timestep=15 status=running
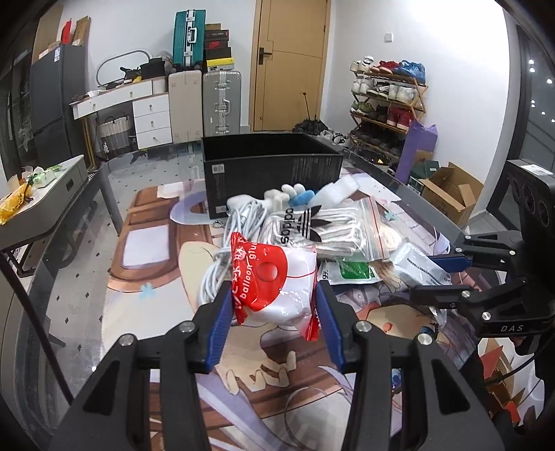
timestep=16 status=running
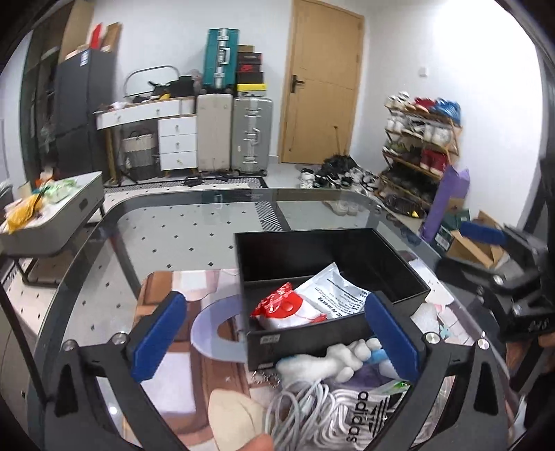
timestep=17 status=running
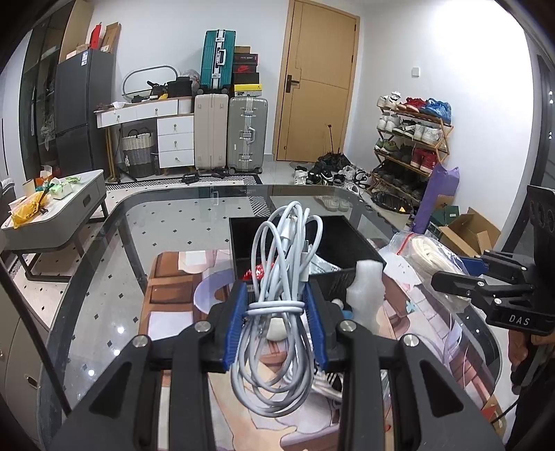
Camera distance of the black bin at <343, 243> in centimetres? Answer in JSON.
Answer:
{"estimate_cm": 31.1}
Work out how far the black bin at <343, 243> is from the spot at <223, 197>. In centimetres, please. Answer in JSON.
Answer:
{"estimate_cm": 37.4}
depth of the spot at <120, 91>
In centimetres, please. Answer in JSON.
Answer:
{"estimate_cm": 140.9}
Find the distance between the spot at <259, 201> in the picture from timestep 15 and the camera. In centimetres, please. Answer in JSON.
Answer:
{"estimate_cm": 22.6}
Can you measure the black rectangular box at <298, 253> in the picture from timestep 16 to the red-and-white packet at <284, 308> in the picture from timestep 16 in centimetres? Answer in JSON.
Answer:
{"estimate_cm": 7.1}
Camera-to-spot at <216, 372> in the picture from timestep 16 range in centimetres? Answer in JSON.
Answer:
{"estimate_cm": 15.5}
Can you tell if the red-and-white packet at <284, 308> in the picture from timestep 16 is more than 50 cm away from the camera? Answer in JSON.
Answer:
{"estimate": false}
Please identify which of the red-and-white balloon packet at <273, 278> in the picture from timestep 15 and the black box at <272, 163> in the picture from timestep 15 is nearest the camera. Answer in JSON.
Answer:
{"estimate": "red-and-white balloon packet"}
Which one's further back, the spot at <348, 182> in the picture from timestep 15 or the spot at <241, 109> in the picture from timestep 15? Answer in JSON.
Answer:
{"estimate": "spot at <241, 109> in the picture from timestep 15"}
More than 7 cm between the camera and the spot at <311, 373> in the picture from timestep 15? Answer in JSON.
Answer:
{"estimate": true}
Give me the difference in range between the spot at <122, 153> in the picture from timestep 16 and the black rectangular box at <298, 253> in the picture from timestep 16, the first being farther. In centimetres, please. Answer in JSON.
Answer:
{"estimate_cm": 139.0}
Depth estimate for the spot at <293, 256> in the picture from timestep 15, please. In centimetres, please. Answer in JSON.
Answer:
{"estimate_cm": 12.5}
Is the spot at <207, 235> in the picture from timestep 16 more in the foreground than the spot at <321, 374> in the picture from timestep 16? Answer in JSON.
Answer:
{"estimate": false}
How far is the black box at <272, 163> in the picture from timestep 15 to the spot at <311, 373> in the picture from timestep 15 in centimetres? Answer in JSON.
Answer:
{"estimate_cm": 20.9}
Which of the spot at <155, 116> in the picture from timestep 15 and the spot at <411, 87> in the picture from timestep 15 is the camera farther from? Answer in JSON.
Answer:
{"estimate": "spot at <155, 116> in the picture from timestep 15"}
